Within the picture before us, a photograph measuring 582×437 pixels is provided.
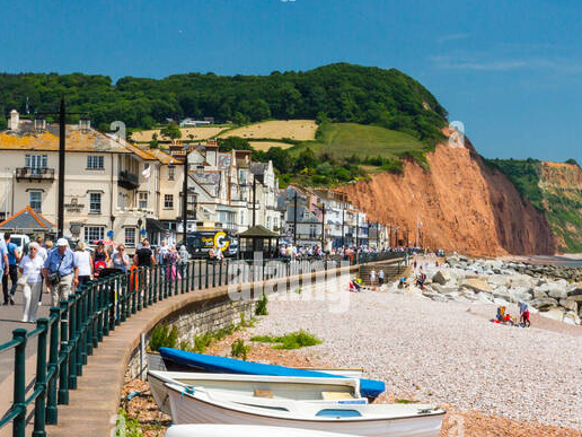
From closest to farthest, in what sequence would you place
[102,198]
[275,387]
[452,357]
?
[275,387] < [452,357] < [102,198]

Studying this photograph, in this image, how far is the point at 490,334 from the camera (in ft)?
128

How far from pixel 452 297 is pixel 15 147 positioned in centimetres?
3426

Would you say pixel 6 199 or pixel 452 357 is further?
pixel 6 199

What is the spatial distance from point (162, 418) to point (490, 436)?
18.7 feet

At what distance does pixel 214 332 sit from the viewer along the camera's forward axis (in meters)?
28.5

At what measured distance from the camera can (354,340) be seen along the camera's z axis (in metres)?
32.6

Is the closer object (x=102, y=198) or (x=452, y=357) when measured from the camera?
(x=452, y=357)

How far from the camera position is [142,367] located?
18.1m

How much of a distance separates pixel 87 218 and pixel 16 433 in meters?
72.4

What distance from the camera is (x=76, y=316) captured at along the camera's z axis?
1268cm

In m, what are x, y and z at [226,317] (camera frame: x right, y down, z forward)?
(-1.84, 2.82, 31.08)

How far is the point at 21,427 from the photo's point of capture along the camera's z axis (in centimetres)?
716

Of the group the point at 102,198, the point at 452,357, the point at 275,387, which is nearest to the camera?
the point at 275,387

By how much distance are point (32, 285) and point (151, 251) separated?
1641 centimetres

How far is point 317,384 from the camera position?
52.2ft

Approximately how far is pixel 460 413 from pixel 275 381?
5.40 m

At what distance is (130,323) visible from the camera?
19795mm

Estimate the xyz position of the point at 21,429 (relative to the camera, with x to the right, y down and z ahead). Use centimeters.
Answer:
(-179, 140, 719)

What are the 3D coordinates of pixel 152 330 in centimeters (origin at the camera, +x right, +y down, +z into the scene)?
(-263, 212, 2076)

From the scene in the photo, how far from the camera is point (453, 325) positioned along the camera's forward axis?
42.3m

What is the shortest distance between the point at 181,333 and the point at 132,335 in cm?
717
